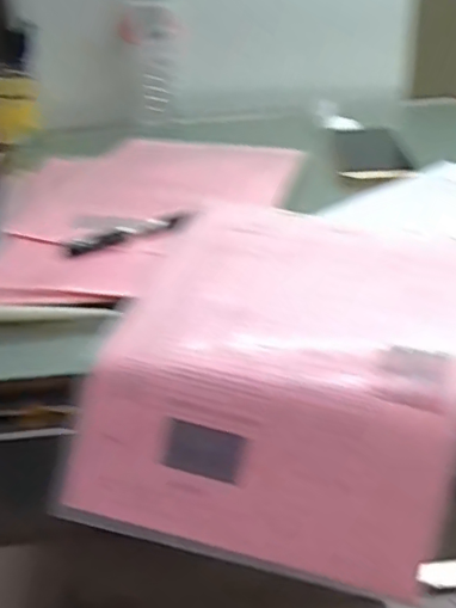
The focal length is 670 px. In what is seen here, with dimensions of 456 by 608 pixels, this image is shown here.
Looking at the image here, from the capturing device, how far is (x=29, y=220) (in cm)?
60.9

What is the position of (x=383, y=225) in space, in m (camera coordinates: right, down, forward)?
(0.122, -0.062, 0.533)

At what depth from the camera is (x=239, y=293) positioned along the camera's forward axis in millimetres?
467

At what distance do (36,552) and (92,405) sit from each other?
60.3cm

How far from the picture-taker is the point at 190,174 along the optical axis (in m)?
0.694

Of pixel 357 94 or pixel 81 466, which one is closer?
pixel 81 466

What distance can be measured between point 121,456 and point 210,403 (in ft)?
0.210

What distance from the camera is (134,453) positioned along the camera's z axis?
0.402 m

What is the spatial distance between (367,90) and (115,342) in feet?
2.101

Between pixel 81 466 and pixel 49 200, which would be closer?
pixel 81 466

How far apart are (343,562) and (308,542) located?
0.070 feet

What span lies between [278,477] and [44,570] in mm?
654

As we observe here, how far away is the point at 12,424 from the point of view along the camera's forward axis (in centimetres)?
41.8

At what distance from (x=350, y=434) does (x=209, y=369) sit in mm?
89

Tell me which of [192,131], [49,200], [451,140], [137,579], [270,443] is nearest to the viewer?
[270,443]

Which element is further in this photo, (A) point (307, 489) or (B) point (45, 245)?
(B) point (45, 245)

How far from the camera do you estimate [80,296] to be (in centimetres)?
45.6

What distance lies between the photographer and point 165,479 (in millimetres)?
400

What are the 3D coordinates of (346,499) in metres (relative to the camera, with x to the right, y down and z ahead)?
(0.067, 0.111, 0.389)

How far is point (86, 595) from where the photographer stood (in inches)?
37.40

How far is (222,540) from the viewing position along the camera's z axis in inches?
15.74

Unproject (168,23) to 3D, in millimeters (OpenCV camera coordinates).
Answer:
(-74, -352, 833)

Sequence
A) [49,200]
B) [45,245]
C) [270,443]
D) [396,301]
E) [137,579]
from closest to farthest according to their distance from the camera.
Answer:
1. [270,443]
2. [396,301]
3. [45,245]
4. [49,200]
5. [137,579]
